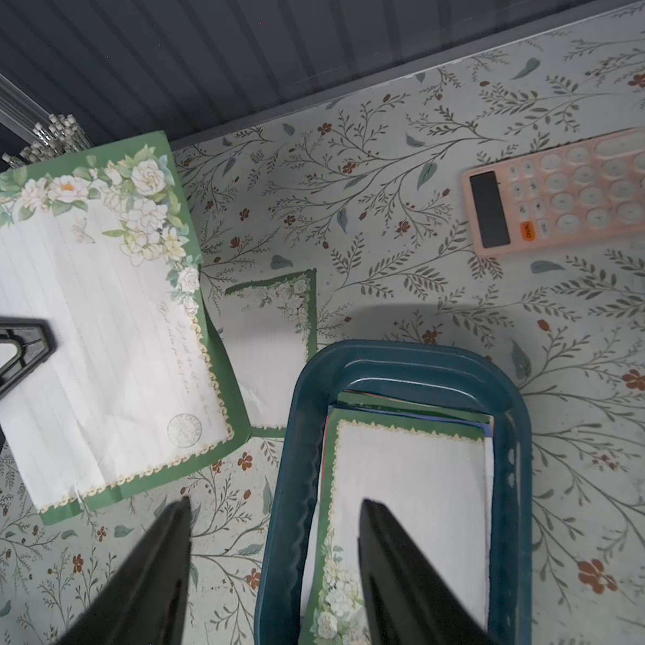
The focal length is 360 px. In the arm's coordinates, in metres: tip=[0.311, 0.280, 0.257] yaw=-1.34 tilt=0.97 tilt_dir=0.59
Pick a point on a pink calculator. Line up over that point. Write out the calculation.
Pink calculator: at (593, 189)
Where the gripper would land: (416, 502)
Offset right in the picture ≈ 0.170 m
Offset up in the picture ≈ 0.220 m
Picture right, in the arm's axes = (cos(yaw), sin(yaw)) = (cos(-1.34), sin(-1.34)) = (0.229, -0.973)
Picture up, in the arm's axes = (-sin(yaw), cos(yaw)) = (0.973, 0.229)
Move = offset right × picture right + offset up × picture up = 0.170 × (0.229, -0.973) + 0.220 × (0.973, 0.229) = (0.253, -0.115) m
Target = tip + move = (0.311, 0.280) + (0.253, -0.115) = (0.564, 0.165) m
Distance to move = √(0.253² + (-0.115)²) = 0.278 m
Lined up before moving (within 0.02 m)? 0.278 ≥ 0.02, so no
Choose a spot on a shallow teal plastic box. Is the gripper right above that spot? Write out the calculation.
Shallow teal plastic box: at (446, 377)
Where the gripper would land: (416, 502)
Offset right in the picture ≈ 0.038 m
Offset up in the picture ≈ 0.086 m
Picture right, in the arm's axes = (cos(yaw), sin(yaw)) = (cos(-1.34), sin(-1.34)) = (0.229, -0.973)
Picture up, in the arm's axes = (-sin(yaw), cos(yaw)) = (0.973, 0.229)
Move = offset right × picture right + offset up × picture up = 0.038 × (0.229, -0.973) + 0.086 × (0.973, 0.229) = (0.092, -0.017) m
Target = tip + move = (0.311, 0.280) + (0.092, -0.017) = (0.403, 0.263) m
Distance to move = √(0.092² + (-0.017)²) = 0.094 m
Lined up (within 0.02 m)? 0.094 ≥ 0.02, so no
